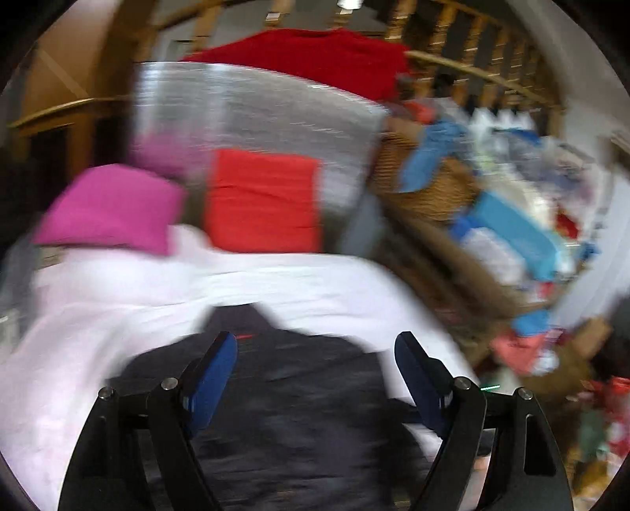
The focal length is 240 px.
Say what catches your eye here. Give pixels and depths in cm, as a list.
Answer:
- pink pillow (114, 208): 41.2 cm
- silver padded panel (256, 110): 75.5 cm
- jacket (307, 413): 36.6 cm
- wicker basket (433, 188): 69.1 cm
- red cushion (264, 201): 84.2 cm

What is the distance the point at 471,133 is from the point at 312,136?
2.027 ft

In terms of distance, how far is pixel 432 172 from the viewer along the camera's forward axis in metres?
0.656

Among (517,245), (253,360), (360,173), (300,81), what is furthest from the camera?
(360,173)

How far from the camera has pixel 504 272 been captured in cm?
51.8

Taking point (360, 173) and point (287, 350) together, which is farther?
point (360, 173)

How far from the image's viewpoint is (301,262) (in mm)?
802

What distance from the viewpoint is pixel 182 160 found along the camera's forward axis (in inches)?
30.93

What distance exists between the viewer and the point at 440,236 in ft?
2.314

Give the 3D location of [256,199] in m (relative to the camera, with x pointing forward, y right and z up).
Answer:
(0.833, -0.207, 0.256)

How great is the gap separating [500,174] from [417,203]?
0.335 meters

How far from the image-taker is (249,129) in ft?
2.622

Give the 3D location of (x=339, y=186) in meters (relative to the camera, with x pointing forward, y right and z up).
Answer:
(1.060, 0.116, 0.380)

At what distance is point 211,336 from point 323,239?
2.855 feet

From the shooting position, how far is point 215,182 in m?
0.795

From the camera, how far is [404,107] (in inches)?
26.68

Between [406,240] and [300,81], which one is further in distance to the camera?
[406,240]

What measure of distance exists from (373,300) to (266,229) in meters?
0.436
